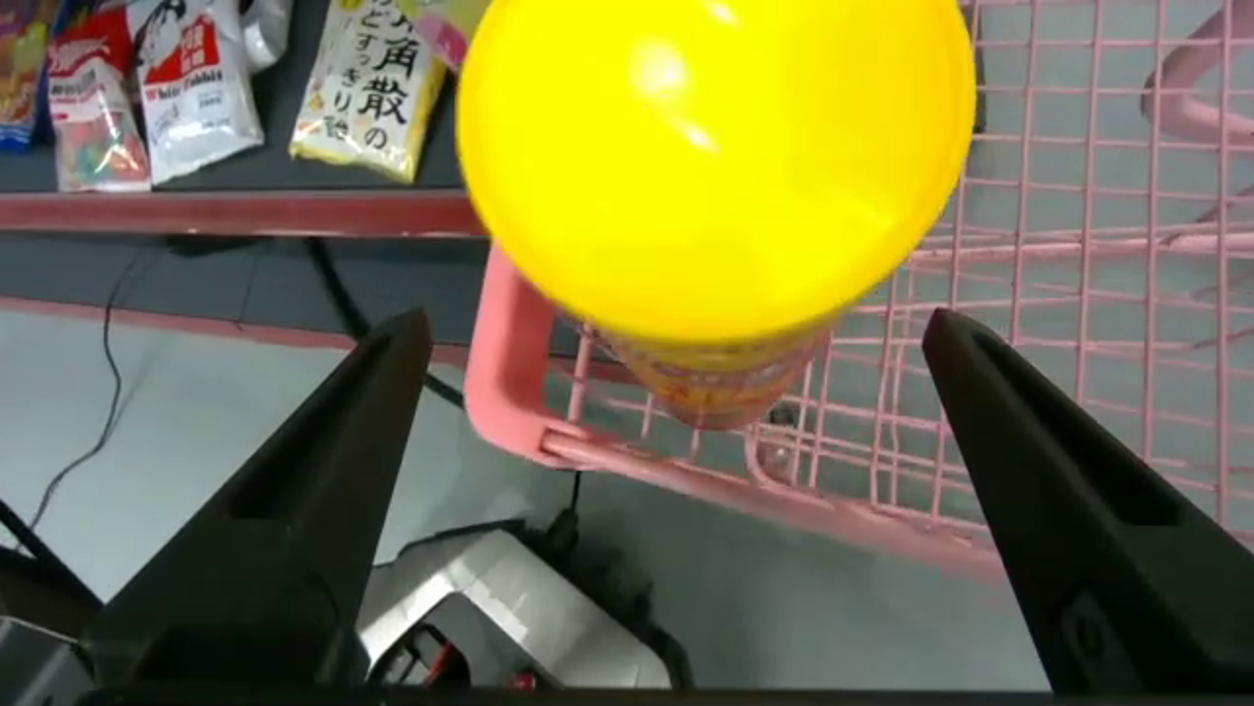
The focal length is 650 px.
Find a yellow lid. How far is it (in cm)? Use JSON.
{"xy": [718, 136], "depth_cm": 8.0}
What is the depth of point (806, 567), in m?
0.835
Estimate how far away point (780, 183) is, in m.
0.080
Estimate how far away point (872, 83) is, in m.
0.080
